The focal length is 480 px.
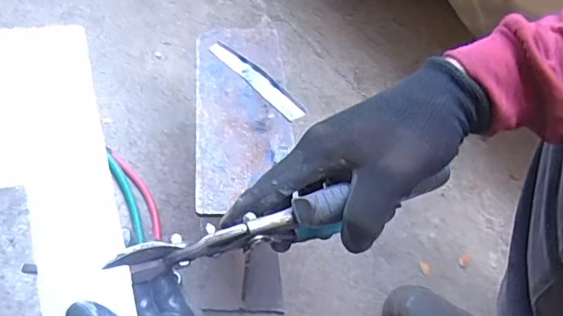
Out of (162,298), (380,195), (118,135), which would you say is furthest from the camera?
(118,135)

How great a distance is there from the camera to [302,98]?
997 mm

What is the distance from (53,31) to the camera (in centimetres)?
34.9

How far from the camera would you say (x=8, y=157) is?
12.13 inches

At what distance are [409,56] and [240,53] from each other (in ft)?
1.748

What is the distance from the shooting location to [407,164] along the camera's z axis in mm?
302

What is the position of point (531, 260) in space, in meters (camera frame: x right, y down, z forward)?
(0.237, 0.097, 0.480)

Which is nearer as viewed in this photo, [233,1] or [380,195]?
[380,195]

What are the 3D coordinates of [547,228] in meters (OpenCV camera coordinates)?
(0.235, 0.062, 0.449)

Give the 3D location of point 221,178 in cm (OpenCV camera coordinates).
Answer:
(-7.1, 2.4, 56.4)

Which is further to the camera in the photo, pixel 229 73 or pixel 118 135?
pixel 118 135

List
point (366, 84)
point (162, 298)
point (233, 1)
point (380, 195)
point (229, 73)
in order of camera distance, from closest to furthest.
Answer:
point (380, 195) → point (162, 298) → point (229, 73) → point (366, 84) → point (233, 1)

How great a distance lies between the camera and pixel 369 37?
113.3 centimetres

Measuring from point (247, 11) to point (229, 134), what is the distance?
62.6 cm

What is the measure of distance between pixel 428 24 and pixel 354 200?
3.139ft

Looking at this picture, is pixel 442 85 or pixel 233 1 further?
pixel 233 1

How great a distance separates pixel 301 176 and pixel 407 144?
0.252ft

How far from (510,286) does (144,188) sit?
575 millimetres

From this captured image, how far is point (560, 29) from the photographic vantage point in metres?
0.315

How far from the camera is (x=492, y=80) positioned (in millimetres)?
316

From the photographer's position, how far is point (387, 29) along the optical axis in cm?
115.1

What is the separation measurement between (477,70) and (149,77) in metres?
0.790

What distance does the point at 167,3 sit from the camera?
3.734 feet
